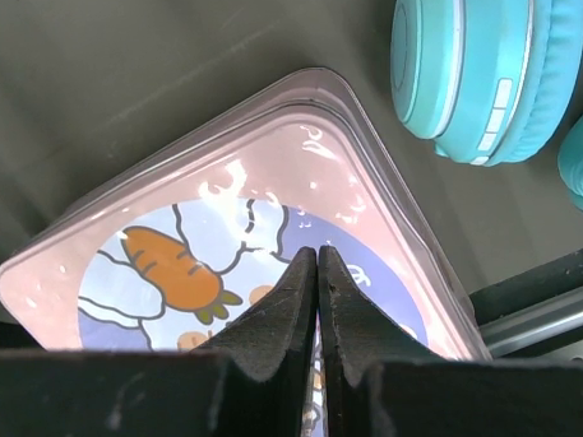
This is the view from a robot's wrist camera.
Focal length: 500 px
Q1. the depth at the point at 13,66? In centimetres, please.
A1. about 25.1 centimetres

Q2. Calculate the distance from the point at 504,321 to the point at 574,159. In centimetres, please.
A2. about 13.0 centimetres

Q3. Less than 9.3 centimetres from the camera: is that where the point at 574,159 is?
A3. no

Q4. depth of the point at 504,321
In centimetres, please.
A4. about 29.7 centimetres

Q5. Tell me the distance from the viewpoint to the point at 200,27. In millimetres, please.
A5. about 232 millimetres

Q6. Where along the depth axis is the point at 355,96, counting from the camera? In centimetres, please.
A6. about 23.0 centimetres

